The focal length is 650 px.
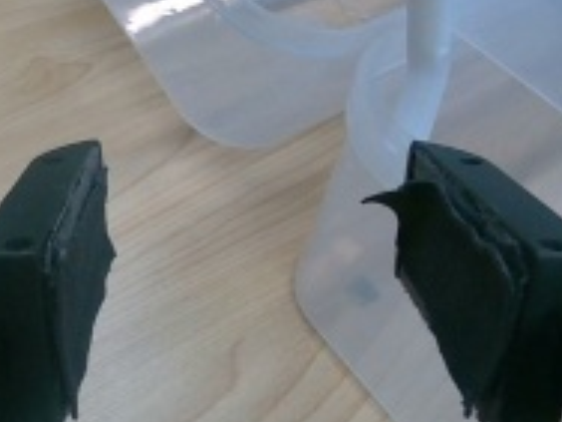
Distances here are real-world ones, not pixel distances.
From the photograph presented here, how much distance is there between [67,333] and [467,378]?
5.6 centimetres

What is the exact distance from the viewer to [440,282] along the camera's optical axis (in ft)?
0.34

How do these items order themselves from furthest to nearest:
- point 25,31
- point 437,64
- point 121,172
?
1. point 25,31
2. point 121,172
3. point 437,64

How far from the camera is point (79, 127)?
0.935ft

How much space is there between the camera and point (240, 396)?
22.6 centimetres

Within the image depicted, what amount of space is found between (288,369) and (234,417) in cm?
2.7

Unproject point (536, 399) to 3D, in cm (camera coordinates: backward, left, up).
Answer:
(-8.9, -3.3, -2.5)

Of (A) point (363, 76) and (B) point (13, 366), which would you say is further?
(A) point (363, 76)

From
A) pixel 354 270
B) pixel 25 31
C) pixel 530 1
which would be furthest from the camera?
pixel 25 31

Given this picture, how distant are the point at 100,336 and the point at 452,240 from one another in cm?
16.2

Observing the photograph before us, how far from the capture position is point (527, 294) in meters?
0.08

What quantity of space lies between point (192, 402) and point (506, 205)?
15.6cm

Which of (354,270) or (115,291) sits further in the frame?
(115,291)

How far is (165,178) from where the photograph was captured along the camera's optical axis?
27.8 centimetres

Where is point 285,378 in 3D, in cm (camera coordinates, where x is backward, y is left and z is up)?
(-23.4, -0.1, -6.0)

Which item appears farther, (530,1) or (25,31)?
(25,31)

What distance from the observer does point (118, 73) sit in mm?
310

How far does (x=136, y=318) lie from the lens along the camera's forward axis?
0.23m

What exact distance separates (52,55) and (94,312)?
24.5 cm

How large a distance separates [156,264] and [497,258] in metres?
0.18

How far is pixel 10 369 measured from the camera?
79 mm

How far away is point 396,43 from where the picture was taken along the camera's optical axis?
18.2cm

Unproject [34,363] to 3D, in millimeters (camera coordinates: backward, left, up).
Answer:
(-79, 31, -19)
